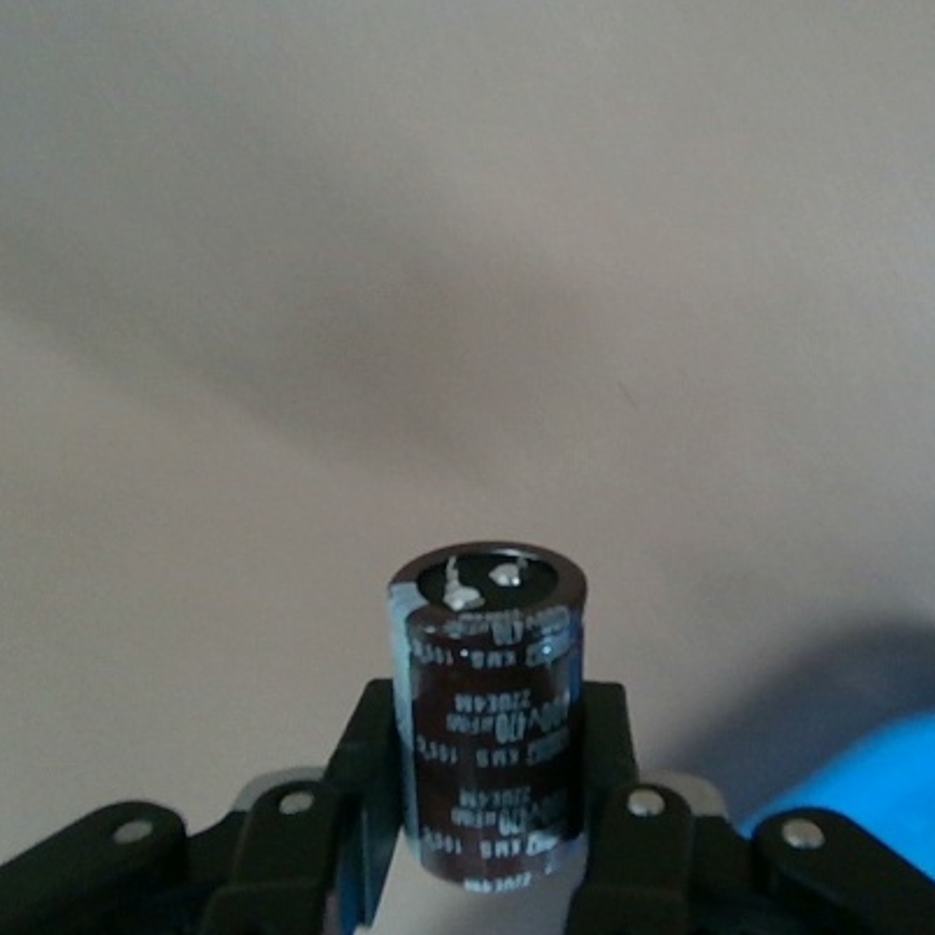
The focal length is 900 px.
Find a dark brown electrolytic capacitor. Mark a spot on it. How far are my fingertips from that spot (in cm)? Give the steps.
Where the fingertips would meet: pixel (492, 764), depth ≈ 16.4 cm
Dark brown electrolytic capacitor: pixel (489, 694), depth ≈ 12.7 cm
Ahead = object depth - fingertip depth = 12.7 - 16.4 = -3.7 cm
Right of the fingertips ≈ 0.2 cm
Down from the fingertips ≈ -2.4 cm
Straight-line distance = √(ahead² + right² + down²) = √((-3.7)² + 0.2² + (-2.4)²) = 4.4 cm
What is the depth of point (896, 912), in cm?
9.5
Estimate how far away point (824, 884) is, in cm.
10.0
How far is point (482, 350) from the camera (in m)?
0.24
